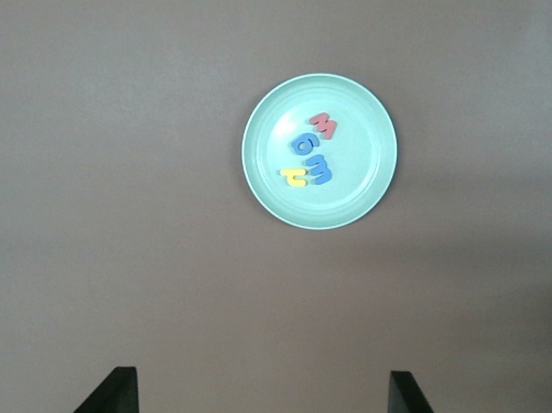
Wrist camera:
(1) Any idea how wide the green plate at (267, 183) is? [inches]
Solution: ~7.9 in
(2) What's the distance to the green plate at (267, 183) from the camera position? [inches]
Solution: ~22.8 in
(3) Not the pixel distance, the real one: how far is the table at (263, 387) from the green plate at (267, 183)? [inches]
Solution: ~12.3 in
